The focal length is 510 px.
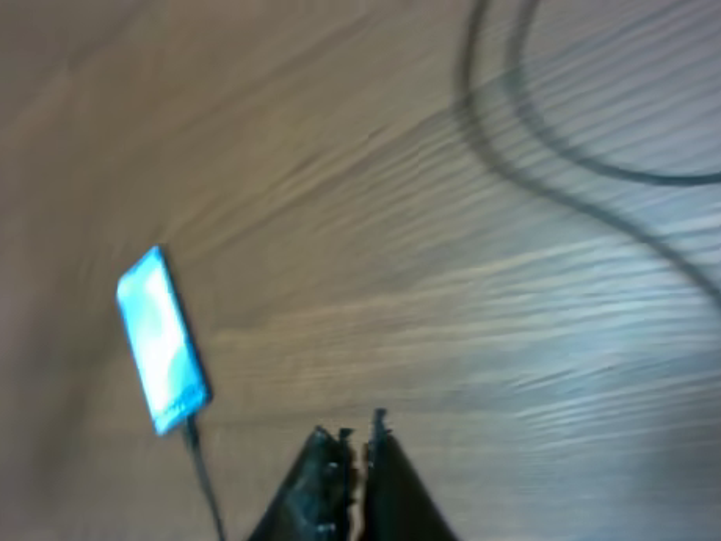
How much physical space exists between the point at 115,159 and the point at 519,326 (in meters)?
0.465

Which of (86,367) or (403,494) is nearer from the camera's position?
(403,494)

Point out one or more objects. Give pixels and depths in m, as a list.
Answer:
- charger (635, 174): 0.284 m

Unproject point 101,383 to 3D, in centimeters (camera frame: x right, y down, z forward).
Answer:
(-26.9, 11.7, 52.7)

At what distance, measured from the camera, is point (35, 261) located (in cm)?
62.0

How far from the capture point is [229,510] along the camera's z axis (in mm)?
416

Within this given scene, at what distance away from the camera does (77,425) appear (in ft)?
1.777

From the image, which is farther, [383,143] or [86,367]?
[86,367]

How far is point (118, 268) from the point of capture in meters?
0.529

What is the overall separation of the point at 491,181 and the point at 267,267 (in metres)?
0.194

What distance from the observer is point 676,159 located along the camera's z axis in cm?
27.5

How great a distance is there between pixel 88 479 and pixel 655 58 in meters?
0.607

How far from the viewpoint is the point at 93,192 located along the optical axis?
1.867ft

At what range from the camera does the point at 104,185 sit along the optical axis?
1.833 feet

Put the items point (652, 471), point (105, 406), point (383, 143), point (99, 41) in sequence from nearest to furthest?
point (652, 471), point (383, 143), point (105, 406), point (99, 41)

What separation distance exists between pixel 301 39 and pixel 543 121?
22.3 cm

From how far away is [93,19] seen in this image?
56.8 centimetres

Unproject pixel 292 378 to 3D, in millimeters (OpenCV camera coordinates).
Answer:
(-53, 84, 396)
